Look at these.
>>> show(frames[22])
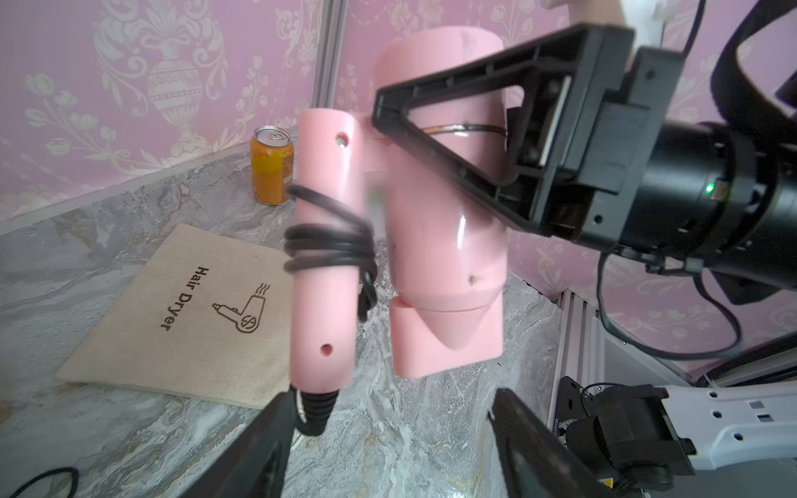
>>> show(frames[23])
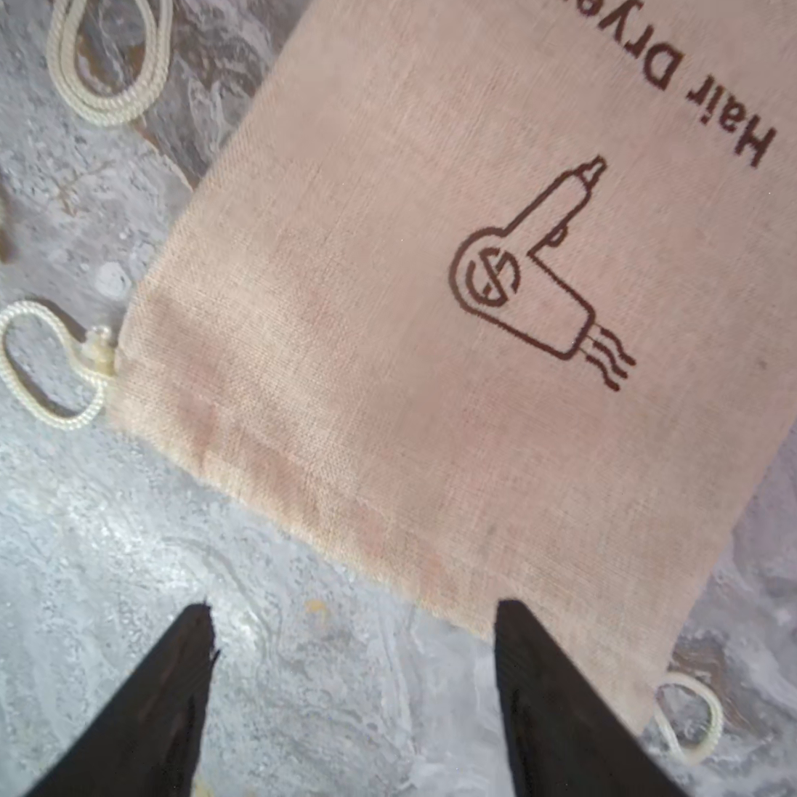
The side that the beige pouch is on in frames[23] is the right.
